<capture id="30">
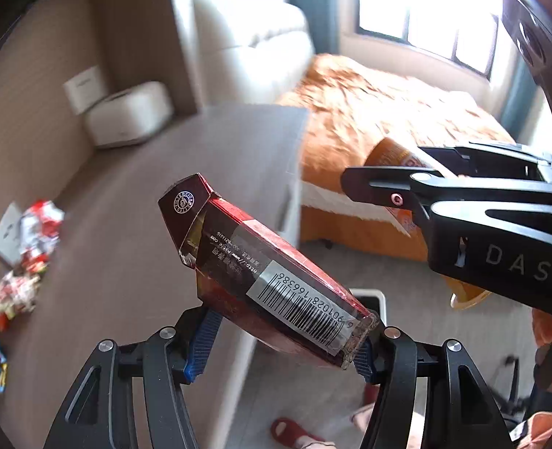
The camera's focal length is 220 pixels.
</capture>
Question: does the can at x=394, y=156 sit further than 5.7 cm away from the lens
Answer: Yes

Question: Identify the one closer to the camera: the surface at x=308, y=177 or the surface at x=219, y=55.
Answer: surface at x=219, y=55

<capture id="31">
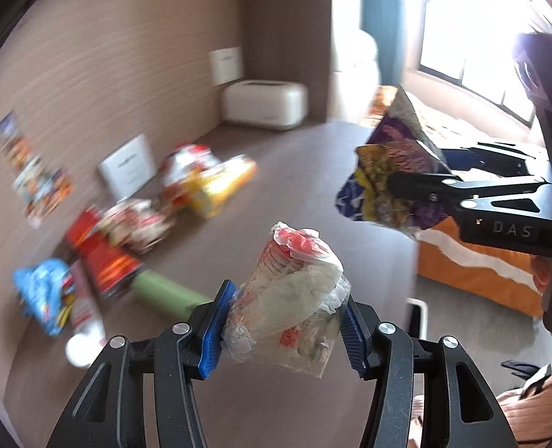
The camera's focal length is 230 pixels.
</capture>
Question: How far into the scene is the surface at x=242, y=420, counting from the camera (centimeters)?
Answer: 12.8

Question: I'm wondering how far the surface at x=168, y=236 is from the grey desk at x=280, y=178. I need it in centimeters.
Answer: 18.0

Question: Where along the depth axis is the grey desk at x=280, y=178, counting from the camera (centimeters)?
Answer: 33.2

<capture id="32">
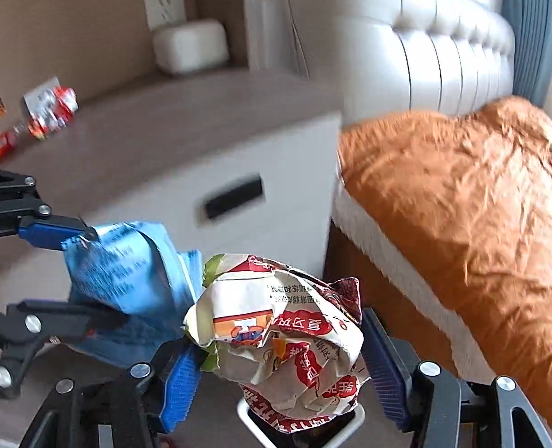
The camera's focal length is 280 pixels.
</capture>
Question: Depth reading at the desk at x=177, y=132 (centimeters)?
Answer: 25.2

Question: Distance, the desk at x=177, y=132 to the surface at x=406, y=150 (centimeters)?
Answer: 63.4

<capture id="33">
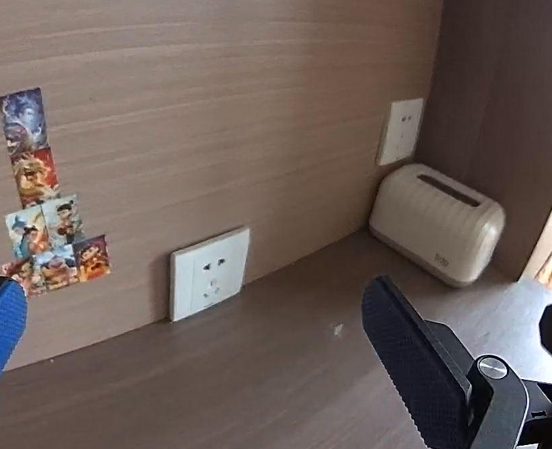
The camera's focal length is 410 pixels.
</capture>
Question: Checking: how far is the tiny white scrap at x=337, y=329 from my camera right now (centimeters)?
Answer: 41.7

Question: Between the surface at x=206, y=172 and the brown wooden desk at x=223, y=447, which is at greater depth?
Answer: surface at x=206, y=172

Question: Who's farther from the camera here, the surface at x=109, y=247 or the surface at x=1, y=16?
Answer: surface at x=109, y=247

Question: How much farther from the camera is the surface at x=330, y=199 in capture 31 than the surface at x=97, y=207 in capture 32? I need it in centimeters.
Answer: 9.4

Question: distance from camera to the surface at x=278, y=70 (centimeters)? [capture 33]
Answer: 33.1

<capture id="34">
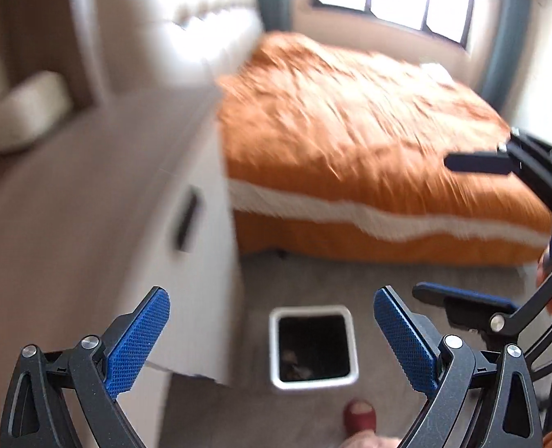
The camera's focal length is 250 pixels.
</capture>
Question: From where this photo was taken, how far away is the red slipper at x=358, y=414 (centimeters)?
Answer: 61.5

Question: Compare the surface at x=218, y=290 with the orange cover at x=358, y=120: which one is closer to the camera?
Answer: surface at x=218, y=290

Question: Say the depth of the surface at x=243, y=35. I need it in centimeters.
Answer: 105.7

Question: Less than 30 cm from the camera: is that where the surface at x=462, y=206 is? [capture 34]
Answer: No

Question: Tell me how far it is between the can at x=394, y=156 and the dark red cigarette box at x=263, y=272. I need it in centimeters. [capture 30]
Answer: 8.1

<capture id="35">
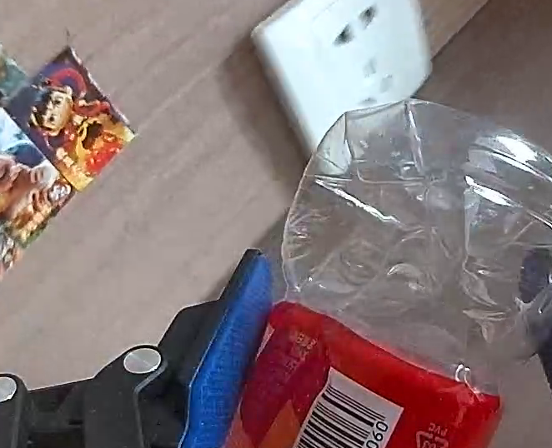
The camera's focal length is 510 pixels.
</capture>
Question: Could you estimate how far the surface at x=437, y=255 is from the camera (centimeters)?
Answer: 9.2

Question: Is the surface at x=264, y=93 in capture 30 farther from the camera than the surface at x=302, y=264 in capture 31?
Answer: Yes

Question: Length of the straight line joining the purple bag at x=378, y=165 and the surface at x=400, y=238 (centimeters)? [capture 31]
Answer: 14.1

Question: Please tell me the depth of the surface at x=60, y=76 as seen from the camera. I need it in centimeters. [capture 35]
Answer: 14.3

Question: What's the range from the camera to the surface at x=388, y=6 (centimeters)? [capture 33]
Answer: 39.3

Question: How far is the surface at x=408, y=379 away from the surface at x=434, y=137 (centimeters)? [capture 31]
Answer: 154.6

